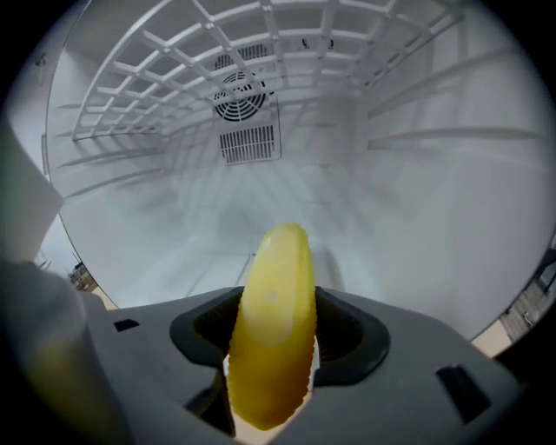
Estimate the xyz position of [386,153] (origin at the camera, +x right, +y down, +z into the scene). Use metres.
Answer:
(0.114, -0.073, 0.107)

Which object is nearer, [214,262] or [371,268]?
[371,268]

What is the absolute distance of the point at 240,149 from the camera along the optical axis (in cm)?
18.5

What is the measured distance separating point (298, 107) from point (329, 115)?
4.5 centimetres

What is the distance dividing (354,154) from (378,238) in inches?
4.79

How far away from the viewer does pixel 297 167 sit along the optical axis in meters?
0.187

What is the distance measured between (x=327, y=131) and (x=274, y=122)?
7.6cm

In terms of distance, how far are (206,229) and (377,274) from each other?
30.1 cm

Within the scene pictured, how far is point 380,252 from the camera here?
128 millimetres

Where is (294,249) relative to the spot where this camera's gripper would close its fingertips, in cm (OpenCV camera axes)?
(2.1, -2.9, 0.6)

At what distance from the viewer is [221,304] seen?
7.3 centimetres

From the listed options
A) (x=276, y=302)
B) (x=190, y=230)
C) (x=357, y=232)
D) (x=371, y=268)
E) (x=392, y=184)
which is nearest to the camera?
(x=276, y=302)

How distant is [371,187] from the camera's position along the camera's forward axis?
14.4cm

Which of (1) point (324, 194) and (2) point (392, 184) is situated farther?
(1) point (324, 194)

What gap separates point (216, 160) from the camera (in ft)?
0.640

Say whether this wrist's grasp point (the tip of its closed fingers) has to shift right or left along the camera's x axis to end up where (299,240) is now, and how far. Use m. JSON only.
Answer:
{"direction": "right", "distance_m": 0.026}

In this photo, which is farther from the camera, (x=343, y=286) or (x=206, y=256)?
(x=206, y=256)

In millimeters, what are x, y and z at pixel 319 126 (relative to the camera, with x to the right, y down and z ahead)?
(57, -134, 156)

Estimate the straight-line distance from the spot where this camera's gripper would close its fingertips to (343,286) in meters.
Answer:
0.104

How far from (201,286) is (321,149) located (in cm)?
25.9

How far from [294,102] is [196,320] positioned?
0.246 metres

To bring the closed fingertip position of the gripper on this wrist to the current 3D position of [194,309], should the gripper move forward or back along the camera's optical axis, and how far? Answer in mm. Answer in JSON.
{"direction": "back", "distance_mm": 45}

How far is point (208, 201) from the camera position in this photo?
22.9cm

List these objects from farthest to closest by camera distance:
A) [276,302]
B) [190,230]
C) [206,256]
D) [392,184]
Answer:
[190,230], [206,256], [392,184], [276,302]

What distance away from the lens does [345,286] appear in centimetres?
14.8

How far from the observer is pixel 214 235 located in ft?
0.845

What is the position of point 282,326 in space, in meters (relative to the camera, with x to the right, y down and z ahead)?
(0.003, 0.070, 0.074)
